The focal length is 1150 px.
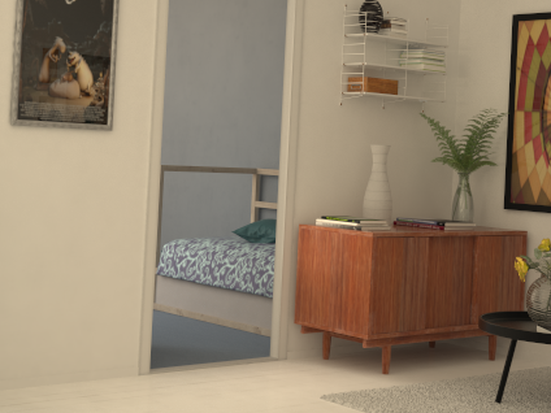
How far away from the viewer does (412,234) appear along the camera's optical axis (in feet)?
19.5

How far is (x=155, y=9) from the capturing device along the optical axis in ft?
18.1

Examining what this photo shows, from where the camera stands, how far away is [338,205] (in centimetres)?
641

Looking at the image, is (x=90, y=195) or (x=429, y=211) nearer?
(x=90, y=195)

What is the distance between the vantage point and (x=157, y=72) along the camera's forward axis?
553 cm

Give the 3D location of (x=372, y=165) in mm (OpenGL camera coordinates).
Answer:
(551, 235, -6567)

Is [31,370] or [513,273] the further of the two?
[513,273]

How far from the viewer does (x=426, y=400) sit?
17.3 feet

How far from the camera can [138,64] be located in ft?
17.9

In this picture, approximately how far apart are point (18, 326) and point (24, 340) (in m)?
0.07

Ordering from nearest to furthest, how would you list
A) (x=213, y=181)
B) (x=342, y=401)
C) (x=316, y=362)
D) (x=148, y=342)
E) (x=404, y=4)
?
(x=342, y=401) → (x=148, y=342) → (x=316, y=362) → (x=404, y=4) → (x=213, y=181)

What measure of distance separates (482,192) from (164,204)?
3220mm

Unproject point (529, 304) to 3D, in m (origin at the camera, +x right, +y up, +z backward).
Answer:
(1.17, -0.45, -5.37)

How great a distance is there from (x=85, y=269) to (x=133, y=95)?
2.79 feet

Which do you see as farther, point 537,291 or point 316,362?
point 316,362

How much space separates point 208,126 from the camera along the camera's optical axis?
8.86 meters

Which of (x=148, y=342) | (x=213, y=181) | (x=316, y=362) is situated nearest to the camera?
(x=148, y=342)

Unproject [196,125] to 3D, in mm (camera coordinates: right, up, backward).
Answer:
(-614, 636, -8973)

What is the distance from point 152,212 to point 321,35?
1440 millimetres

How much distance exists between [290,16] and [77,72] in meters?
1.38

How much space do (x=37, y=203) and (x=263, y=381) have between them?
4.59 feet

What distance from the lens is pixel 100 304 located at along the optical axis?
17.8ft

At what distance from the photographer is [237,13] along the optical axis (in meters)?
8.61
